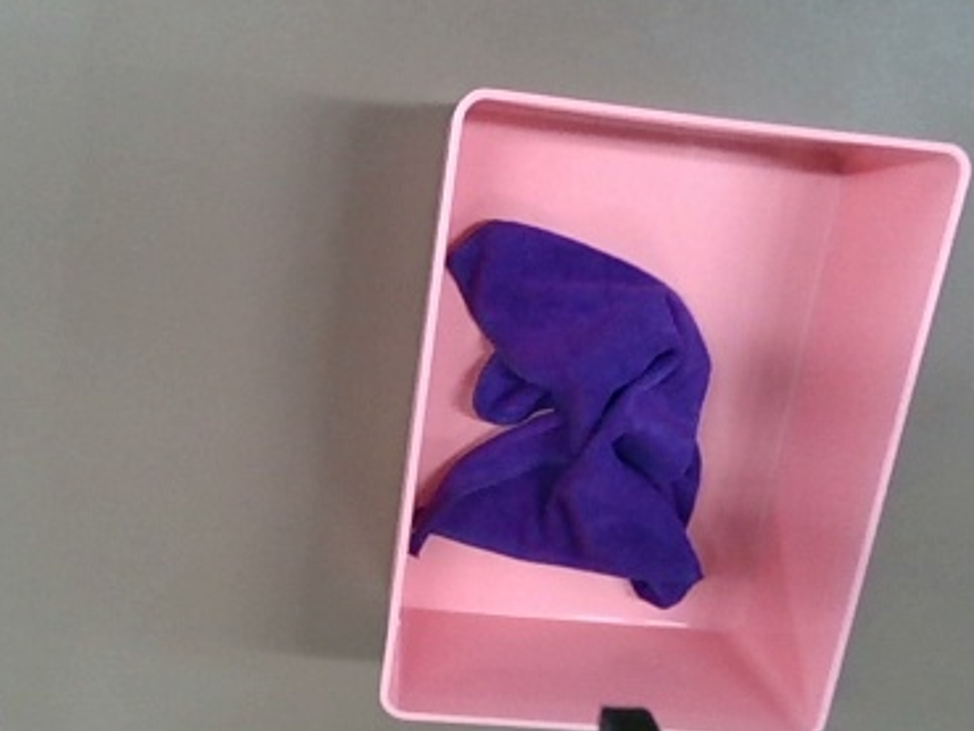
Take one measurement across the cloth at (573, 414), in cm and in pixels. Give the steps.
Real span ≈ 18.6 cm
Endpoints: (555, 563), (595, 249)
Apparent span = √((595 − 555)² + (563 − 249)²) = 317 px
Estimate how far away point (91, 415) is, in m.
0.588
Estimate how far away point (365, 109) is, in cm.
54.8
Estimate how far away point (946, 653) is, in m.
0.652
